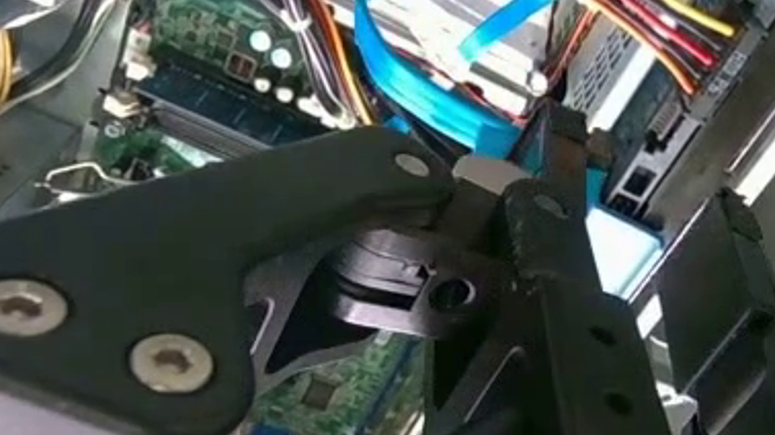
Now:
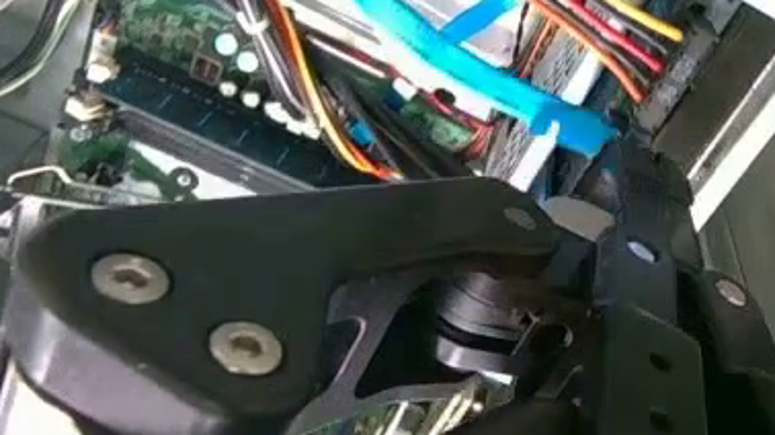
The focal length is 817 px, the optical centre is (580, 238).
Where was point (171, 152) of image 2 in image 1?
[203, 147]
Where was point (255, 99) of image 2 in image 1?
[288, 94]
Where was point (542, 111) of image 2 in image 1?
moved
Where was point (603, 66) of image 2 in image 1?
[656, 60]
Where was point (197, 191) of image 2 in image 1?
hidden
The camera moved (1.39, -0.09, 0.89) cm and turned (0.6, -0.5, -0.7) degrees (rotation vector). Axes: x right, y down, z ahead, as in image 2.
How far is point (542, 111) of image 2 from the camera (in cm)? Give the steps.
Same point in image 1: it moved, so can't triangulate
Depth by eye ~ 17.6 cm
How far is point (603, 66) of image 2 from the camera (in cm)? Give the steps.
Same point in image 1: (656, 60)
Lens distortion: small
With the camera's turn undone = (656, 60) rotated by (-0.6, 0.5, 0.7) degrees = (665, 70)
Shift in x = 665 - 603 = 62 px
Pixels from centre = 665 - 580 = 85 px
Depth = (focal length * move right - pixels from centre * move ahead) / shift = (817 * 1.39 - 85 * 0.89) / 62 = (1135.63 - 75.65) / 62 = 1059.98 / 62 = 17.1 cm
